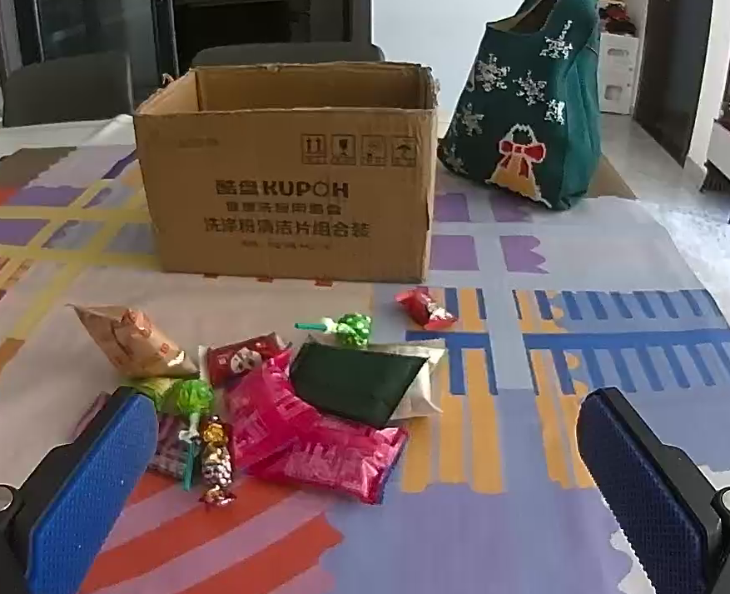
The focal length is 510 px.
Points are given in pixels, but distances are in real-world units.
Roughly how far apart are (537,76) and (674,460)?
1.569ft

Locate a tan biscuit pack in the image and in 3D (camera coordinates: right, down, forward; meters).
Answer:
(132, 339), at (-0.138, 0.028, 0.285)

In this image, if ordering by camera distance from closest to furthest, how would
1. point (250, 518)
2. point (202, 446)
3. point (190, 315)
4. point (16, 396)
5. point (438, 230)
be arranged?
point (250, 518), point (202, 446), point (16, 396), point (190, 315), point (438, 230)

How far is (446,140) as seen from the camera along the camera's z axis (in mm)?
579

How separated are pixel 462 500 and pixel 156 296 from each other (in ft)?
0.97

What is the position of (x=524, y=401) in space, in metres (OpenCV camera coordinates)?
(0.104, 0.070, 0.321)

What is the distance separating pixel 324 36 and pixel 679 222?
5.655ft

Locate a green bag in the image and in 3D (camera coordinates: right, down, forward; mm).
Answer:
[536,114], at (175, -181, 476)

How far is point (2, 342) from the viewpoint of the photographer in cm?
35.5

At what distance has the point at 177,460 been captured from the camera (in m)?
0.28

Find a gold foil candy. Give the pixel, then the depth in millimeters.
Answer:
(216, 456), 266 millimeters

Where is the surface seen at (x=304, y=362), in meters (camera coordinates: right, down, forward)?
(-0.039, 0.043, 0.333)

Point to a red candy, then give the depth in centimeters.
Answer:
[425,310], 37.8 centimeters

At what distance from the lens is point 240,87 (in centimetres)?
46.5

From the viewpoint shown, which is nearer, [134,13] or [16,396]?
[16,396]

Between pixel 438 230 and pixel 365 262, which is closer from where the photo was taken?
pixel 365 262

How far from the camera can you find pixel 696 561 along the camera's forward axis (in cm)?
5.8

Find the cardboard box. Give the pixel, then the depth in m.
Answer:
[290,197], 0.378 m

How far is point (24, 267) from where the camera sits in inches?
17.56

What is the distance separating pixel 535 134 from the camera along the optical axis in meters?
0.48

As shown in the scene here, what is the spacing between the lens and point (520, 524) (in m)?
0.25

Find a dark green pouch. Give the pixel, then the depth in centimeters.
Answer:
(353,381), 30.8 centimeters

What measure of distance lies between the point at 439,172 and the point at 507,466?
412mm
